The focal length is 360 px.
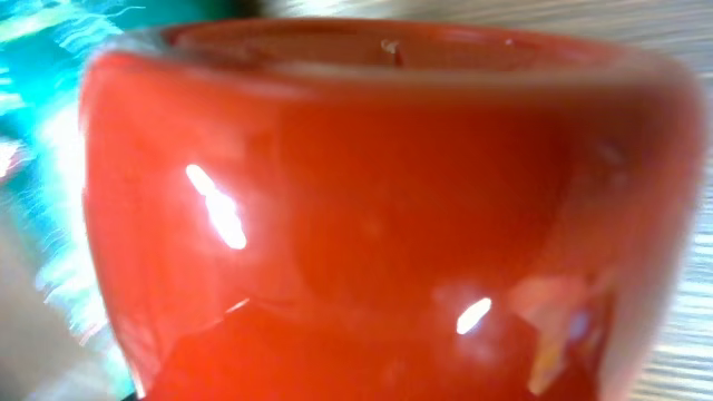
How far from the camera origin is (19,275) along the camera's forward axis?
0.194 m

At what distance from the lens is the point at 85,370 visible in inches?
9.18

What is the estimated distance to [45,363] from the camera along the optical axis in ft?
0.833

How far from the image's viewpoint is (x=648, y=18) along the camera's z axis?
6.0 centimetres

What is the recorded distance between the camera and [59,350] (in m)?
0.231

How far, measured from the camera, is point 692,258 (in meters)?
0.076
